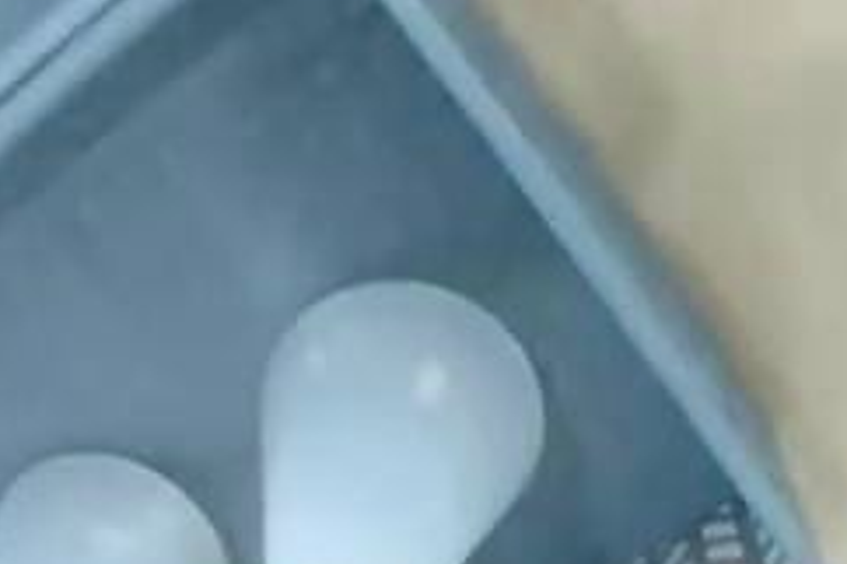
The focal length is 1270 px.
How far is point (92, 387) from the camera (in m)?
0.385
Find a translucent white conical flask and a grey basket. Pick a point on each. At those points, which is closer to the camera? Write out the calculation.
Translucent white conical flask: at (404, 418), depth ≈ 31.5 cm
Grey basket: at (292, 120), depth ≈ 35.4 cm
Depths: 31.5 < 35.4
Closer: translucent white conical flask
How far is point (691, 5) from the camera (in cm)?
34.8
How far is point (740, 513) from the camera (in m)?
0.382
